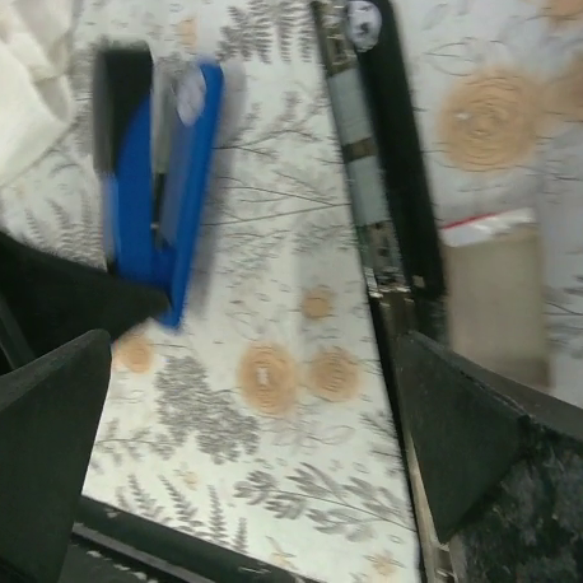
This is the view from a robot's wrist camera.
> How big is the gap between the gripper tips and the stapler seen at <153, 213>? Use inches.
5.5 in
